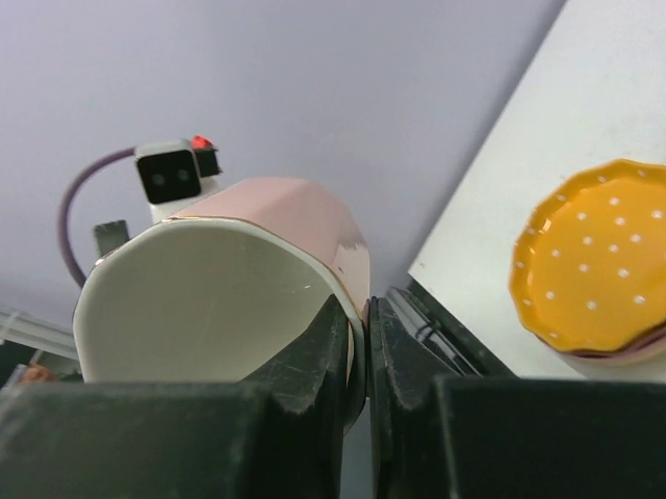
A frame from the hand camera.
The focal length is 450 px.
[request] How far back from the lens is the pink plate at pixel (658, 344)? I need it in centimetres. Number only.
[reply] 34.9
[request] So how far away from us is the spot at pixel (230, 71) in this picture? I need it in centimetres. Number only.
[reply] 68.2
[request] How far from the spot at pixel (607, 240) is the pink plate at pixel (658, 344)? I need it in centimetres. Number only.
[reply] 11.2
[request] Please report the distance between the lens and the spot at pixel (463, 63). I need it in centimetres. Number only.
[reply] 75.3
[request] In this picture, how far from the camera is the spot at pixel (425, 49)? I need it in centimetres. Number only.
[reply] 73.3
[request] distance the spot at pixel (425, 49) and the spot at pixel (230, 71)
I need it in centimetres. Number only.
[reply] 31.5
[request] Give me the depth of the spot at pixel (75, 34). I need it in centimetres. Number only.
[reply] 62.8
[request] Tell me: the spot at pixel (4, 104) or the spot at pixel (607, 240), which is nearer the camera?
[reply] spot at pixel (607, 240)
